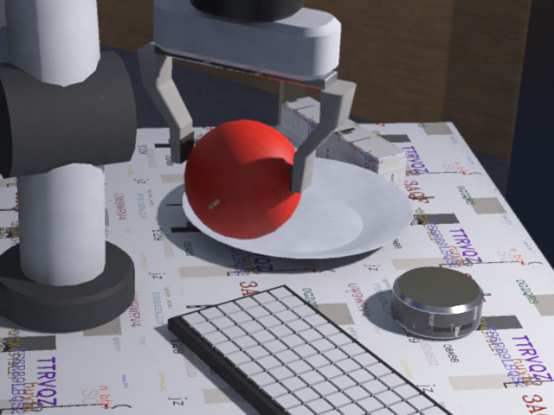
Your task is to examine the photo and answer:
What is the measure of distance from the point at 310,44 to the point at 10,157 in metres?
0.479

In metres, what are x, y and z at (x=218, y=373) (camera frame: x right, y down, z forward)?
(-0.051, 0.144, 1.205)

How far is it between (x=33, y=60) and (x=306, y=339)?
34.2 centimetres

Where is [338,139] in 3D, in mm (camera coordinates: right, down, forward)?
(71, -78, 1593)

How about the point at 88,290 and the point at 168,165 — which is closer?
the point at 88,290

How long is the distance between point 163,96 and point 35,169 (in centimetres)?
38.6

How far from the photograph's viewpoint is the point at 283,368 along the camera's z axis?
3.912 ft

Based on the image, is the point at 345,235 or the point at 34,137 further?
the point at 345,235

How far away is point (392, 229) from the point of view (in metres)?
1.436

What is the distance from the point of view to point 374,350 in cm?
125.7

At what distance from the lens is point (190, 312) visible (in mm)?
1275

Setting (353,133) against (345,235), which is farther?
(353,133)

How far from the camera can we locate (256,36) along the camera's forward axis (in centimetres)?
78.6

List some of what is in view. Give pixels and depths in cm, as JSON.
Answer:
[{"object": "keyboard", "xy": [296, 359], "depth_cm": 120.7}, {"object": "box", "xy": [344, 141], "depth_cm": 158.4}]

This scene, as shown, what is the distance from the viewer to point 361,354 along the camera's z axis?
1.223 m

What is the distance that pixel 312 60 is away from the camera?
0.780m

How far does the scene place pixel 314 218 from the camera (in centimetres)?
148.1

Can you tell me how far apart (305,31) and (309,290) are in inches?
23.70
